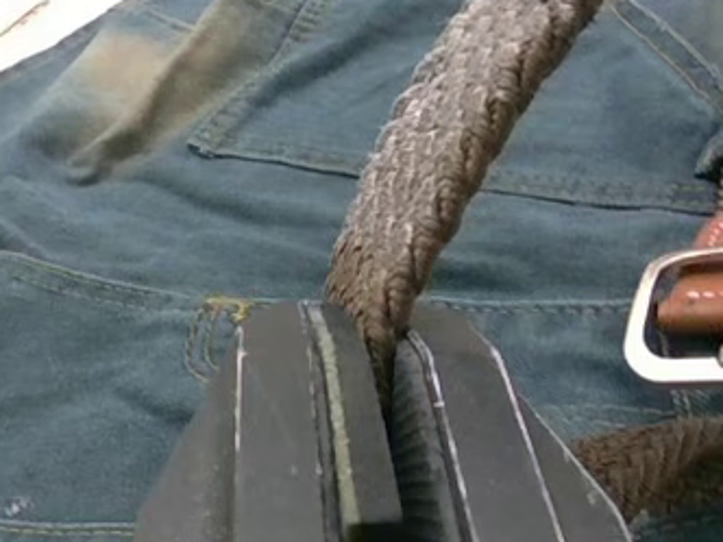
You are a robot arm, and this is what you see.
Can you tell how far the surface at (20, 305) is from the camera? 28.4cm
What's the distance to the surface at (584, 331) from the camera position? 22.2cm
Estimate how far the surface at (665, 294) lies from the surface at (584, 331) in the physical scene. 3.1cm
How far into the scene is the surface at (68, 403), counting from the camera? 25.0cm
What's the depth of the surface at (327, 364) in this frame? 7.5cm
